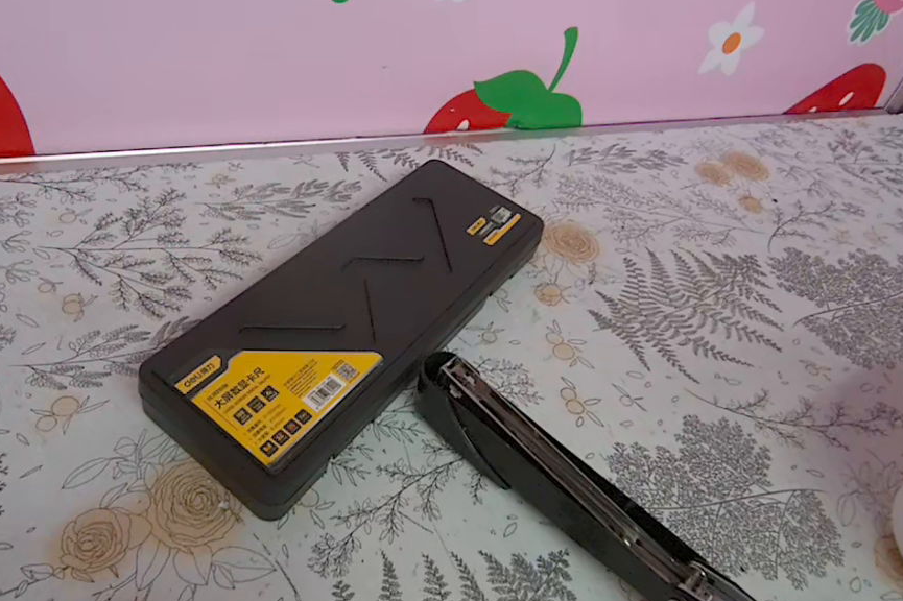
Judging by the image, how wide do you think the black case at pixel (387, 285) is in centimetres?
approx. 8.9 centimetres
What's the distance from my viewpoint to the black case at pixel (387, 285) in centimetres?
approx. 37.8 centimetres
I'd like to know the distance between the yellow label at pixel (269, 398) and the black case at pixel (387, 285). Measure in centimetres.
approx. 9.6 centimetres
